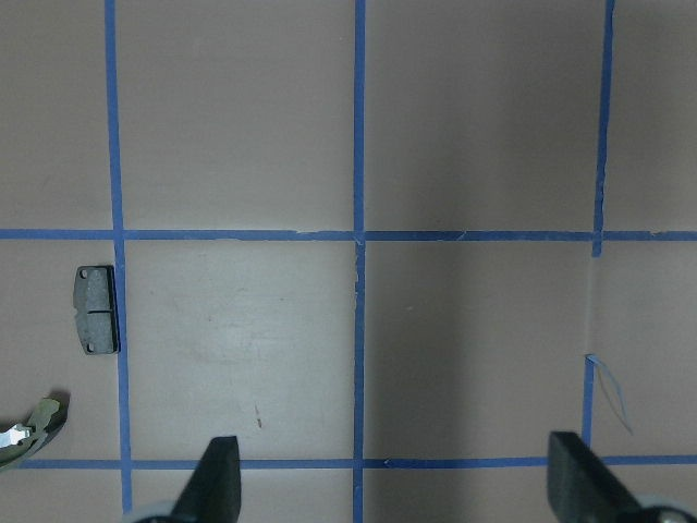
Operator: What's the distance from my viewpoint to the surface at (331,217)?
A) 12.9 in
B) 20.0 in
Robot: B)
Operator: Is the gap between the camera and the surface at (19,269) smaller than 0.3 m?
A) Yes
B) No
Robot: B)
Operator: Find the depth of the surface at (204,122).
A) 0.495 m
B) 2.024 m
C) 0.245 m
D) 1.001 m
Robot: A)
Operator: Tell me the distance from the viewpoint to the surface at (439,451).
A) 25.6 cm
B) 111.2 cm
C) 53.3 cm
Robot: C)
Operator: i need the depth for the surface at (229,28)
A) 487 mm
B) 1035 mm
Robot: A)
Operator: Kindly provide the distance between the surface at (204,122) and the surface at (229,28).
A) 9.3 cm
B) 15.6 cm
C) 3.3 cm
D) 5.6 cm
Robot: A)
